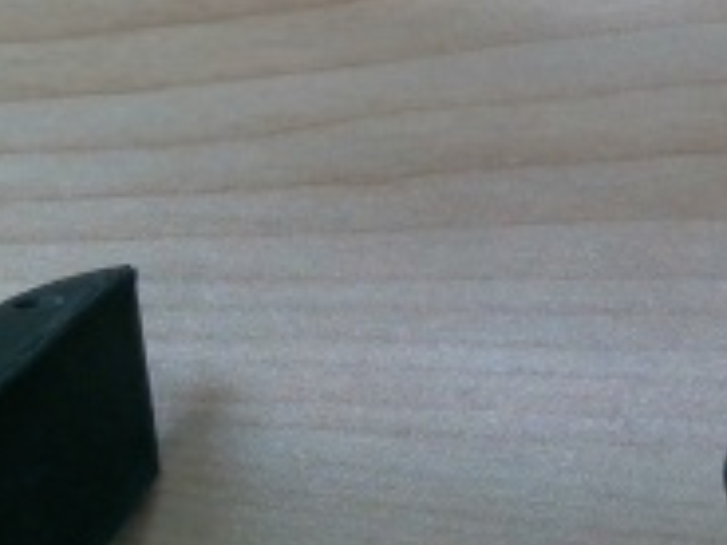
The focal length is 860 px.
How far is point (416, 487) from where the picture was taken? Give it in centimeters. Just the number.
9.1

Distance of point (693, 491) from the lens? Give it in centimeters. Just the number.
8.6

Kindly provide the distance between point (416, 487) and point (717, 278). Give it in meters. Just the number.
0.041

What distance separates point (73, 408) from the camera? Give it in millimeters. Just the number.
73

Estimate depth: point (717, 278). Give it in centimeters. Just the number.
9.5

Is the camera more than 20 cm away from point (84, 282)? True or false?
False.

